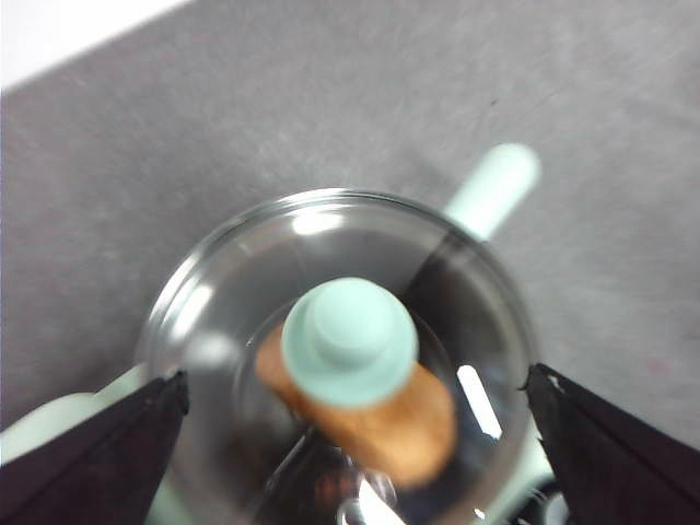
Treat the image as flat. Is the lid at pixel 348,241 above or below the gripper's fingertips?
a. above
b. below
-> a. above
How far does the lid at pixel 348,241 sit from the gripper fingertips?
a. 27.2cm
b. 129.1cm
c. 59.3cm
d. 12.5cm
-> d. 12.5cm
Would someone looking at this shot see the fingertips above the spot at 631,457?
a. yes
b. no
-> a. yes
